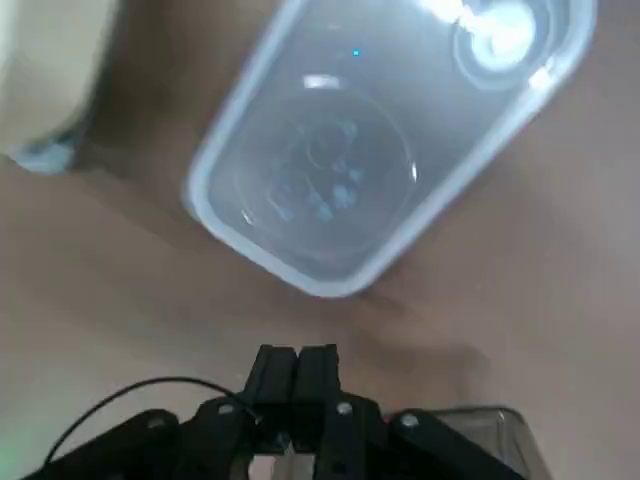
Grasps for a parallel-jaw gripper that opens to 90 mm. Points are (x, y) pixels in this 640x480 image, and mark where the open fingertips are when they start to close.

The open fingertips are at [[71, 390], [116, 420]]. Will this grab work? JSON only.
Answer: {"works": true}

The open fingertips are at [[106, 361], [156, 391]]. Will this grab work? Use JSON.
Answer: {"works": false, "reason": "misses"}

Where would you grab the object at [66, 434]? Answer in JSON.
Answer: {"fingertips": [[75, 400], [103, 419]]}

